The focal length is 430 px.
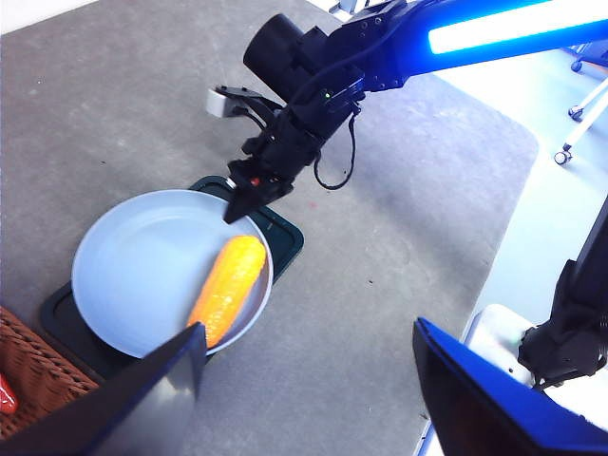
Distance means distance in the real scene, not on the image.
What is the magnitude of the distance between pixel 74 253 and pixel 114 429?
468mm

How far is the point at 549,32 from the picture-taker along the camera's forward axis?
0.281m

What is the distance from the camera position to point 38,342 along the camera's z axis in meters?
0.363

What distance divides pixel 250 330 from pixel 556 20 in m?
0.389

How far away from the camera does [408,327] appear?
1.736 ft

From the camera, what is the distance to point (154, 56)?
0.721m

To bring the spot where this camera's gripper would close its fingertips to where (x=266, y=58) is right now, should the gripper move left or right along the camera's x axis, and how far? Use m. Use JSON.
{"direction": "left", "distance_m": 0.043}

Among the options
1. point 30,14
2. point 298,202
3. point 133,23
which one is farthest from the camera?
point 133,23

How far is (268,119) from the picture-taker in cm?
44.2

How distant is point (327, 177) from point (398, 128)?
7.85 inches

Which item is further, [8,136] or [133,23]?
[133,23]

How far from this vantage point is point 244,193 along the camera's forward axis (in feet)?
1.531

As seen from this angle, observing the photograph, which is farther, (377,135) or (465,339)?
(377,135)

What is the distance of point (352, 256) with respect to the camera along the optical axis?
57.4 cm

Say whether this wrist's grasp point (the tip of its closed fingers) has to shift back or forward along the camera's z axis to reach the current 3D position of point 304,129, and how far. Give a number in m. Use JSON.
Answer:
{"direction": "forward", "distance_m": 0.288}

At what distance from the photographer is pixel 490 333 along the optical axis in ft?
1.818

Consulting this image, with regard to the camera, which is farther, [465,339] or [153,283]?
[465,339]

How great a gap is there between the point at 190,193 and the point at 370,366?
0.298 m

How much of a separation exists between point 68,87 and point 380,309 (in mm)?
544

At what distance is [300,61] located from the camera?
39.5 centimetres

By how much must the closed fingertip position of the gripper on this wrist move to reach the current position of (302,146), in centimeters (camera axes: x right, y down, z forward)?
(-0.9, -11.0, 29.9)

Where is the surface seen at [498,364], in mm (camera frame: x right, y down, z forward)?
(228, 166, 529)

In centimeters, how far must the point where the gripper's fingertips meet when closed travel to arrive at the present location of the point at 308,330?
38.2

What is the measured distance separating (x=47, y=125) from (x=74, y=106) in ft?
0.164

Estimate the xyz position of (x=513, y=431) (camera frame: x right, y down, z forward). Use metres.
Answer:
(0.034, 0.034, 0.072)

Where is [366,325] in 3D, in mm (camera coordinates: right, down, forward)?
(66, 116, 517)

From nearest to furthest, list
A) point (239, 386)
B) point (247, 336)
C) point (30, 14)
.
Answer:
point (239, 386) < point (247, 336) < point (30, 14)
